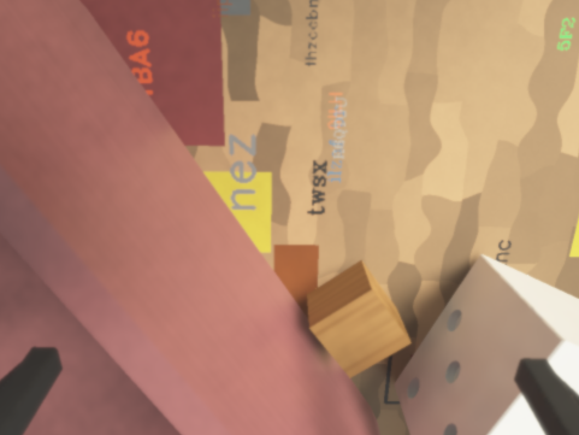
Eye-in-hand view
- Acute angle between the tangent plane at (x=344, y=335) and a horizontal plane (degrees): 0
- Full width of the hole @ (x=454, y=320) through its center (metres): 0.009
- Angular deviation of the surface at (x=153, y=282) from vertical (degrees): 0
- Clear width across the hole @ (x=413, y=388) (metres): 0.008
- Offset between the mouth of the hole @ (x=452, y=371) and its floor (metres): 0.004
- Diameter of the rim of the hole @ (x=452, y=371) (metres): 0.008
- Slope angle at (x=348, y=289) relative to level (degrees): 90
